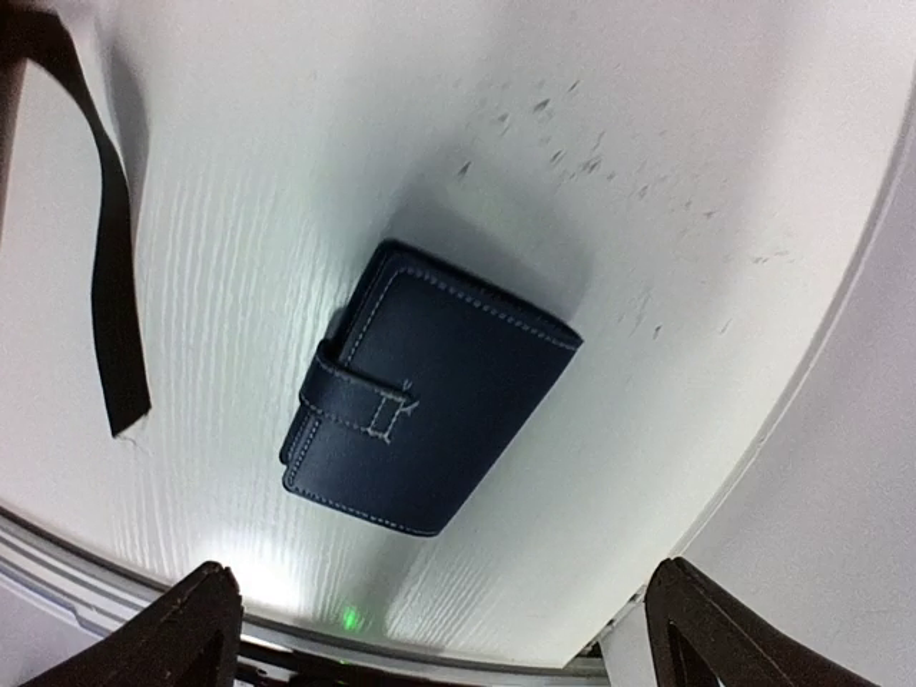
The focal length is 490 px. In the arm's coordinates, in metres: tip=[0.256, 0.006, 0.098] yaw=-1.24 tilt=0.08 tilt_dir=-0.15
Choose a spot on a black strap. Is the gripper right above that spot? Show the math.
Black strap: pixel (116, 351)
Where the gripper would land: (444, 400)
Error right in the picture ~ -0.141 m
Error up in the picture ~ 0.012 m
Picture right, in the arm's axes = (cos(yaw), sin(yaw)) = (cos(-1.24), sin(-1.24)) = (0.325, -0.946)
Picture up, in the arm's axes = (-sin(yaw), cos(yaw)) = (0.946, 0.325)
Move = error right * picture right + error up * picture up = -0.141 * (0.325, -0.946) + 0.012 * (0.946, 0.325) = (-0.034, 0.137) m
Target = tip + move = (0.256, 0.006) + (-0.034, 0.137) = (0.222, 0.143) m
Distance to move = sqrt((-0.034)**2 + 0.137**2) = 0.141 m
Lined up (within 0.02 m)? 0.141 >= 0.02, so no
